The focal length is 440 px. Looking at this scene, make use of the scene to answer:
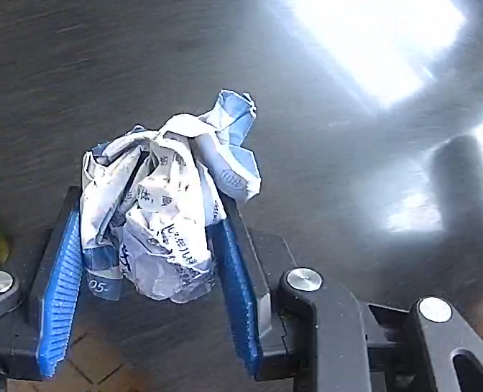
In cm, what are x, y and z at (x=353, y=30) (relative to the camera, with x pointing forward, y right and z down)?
(20.9, 6.0, -8.0)

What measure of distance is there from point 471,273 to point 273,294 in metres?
0.178

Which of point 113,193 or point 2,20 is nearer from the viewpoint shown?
point 113,193

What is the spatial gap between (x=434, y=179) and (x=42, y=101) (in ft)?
0.620

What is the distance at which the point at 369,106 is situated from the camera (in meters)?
0.205

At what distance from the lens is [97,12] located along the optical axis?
171 mm

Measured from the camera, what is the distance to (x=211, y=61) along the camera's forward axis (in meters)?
0.184

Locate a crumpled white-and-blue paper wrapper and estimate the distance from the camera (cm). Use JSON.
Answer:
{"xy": [166, 198], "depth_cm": 10.0}

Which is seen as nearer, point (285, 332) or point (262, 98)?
point (285, 332)

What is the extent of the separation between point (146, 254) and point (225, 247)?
1.8 cm

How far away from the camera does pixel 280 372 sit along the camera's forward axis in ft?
0.258

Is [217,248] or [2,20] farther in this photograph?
[2,20]

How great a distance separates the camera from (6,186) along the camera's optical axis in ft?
0.501

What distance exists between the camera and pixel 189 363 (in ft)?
0.546

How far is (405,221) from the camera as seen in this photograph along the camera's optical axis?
20.4 centimetres

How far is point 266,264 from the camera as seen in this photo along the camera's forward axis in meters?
0.094

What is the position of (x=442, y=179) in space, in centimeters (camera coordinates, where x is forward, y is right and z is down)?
(21.5, 10.6, -0.3)

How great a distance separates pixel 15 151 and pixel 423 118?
19.5 cm
